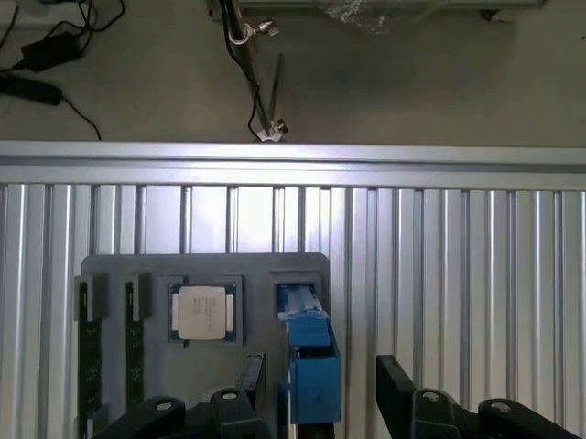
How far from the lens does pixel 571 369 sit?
0.303 m

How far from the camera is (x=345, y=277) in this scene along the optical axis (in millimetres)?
305

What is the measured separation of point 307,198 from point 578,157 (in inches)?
9.40

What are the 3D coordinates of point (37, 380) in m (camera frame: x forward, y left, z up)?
(0.302, 0.216, -0.133)

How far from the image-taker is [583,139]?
3.854ft

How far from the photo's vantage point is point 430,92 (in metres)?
1.178

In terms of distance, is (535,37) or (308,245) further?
(535,37)

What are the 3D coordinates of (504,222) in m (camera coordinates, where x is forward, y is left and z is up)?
(0.309, -0.183, 0.001)

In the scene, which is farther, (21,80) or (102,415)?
(21,80)

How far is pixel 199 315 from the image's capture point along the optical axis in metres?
0.280

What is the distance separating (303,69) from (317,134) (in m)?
0.223

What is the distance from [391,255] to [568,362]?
176 millimetres

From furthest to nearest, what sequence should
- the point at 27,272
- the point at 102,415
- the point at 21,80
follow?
the point at 21,80
the point at 27,272
the point at 102,415

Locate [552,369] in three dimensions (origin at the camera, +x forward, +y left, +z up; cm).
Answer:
(30.3, -22.1, -12.4)

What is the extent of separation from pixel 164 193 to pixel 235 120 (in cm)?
92.1

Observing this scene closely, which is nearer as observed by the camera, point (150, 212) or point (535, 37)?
point (150, 212)

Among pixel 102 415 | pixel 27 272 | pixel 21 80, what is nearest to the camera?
pixel 102 415

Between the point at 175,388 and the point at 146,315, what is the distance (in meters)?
0.064

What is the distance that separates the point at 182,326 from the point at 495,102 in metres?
1.272

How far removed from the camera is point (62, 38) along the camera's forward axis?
45.05 inches

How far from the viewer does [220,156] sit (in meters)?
0.310

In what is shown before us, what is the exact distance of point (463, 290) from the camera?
306 mm

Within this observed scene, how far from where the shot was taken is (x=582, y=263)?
30.8cm
